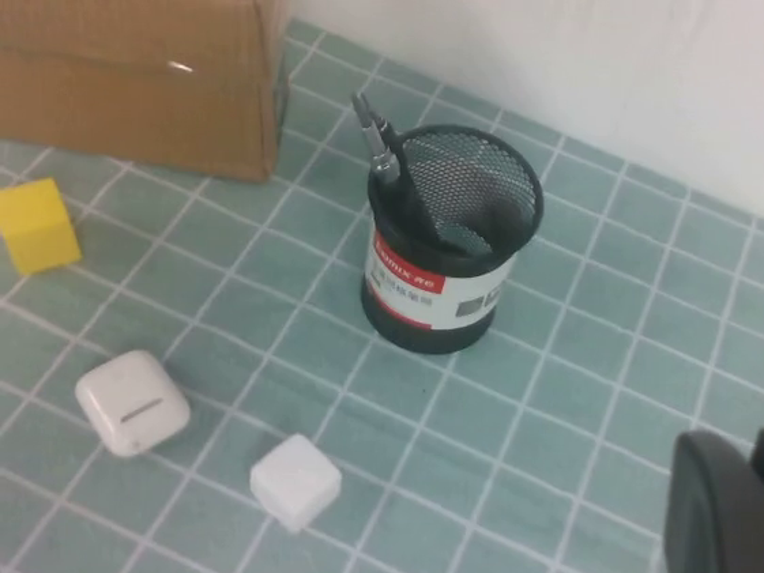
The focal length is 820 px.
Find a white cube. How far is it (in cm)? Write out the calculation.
Position in the image: (296, 479)
Edges: (266, 511), (324, 453)
Apparent size = √((324 − 266)² + (511 − 453)²) = 82 px
Real size ≈ 4.4 cm
Depth = focal length × real size / apparent size = 820 × 4.4 / 82 = 44.0 cm
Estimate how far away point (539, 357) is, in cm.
57.0
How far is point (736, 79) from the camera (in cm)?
57.8
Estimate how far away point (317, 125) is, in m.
0.658
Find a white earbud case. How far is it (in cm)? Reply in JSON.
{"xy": [131, 400], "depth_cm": 44.8}
